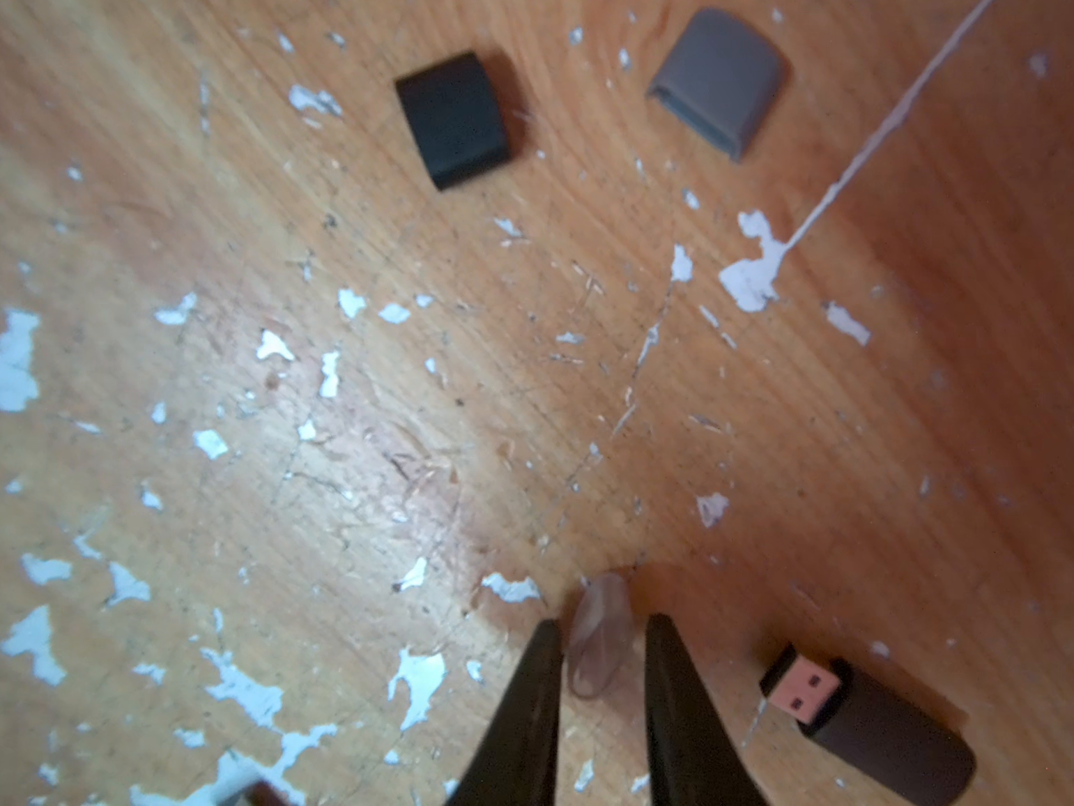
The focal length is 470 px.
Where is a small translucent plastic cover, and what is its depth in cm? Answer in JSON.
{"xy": [600, 650], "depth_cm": 9.7}
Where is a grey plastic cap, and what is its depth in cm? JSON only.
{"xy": [718, 79], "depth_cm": 7.9}
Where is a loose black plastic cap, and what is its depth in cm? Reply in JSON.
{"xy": [454, 117], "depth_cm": 7.7}
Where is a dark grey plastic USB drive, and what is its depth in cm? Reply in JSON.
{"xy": [886, 738], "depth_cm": 10.1}
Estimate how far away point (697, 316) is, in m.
0.09
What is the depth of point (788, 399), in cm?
9.4
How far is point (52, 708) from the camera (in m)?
0.10
